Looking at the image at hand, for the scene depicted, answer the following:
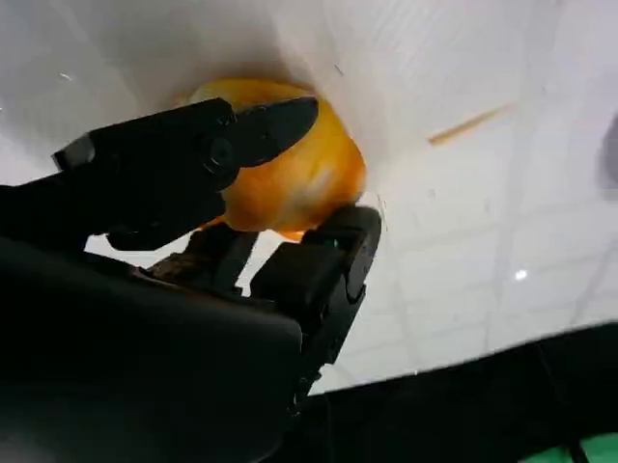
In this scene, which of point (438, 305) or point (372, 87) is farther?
point (438, 305)

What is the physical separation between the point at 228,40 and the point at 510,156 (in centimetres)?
15.7

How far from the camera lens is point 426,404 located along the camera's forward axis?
71.9 cm

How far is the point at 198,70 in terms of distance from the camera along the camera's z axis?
15.9 centimetres

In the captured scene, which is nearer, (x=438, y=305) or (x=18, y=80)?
(x=18, y=80)

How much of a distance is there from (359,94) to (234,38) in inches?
2.34

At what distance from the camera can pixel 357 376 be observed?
18.04 inches

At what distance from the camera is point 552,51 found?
0.163 m

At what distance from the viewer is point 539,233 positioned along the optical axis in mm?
263

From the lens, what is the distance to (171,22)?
0.144 m

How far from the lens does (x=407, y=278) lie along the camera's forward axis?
29.3cm

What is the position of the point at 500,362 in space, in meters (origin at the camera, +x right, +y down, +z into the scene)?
(0.373, 0.249, 0.734)

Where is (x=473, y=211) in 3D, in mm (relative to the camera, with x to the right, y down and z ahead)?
(104, -15, 239)

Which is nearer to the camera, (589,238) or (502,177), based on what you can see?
(502,177)

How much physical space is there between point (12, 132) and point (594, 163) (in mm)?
305

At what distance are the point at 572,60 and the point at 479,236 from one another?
12.2 cm

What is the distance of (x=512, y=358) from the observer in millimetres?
734
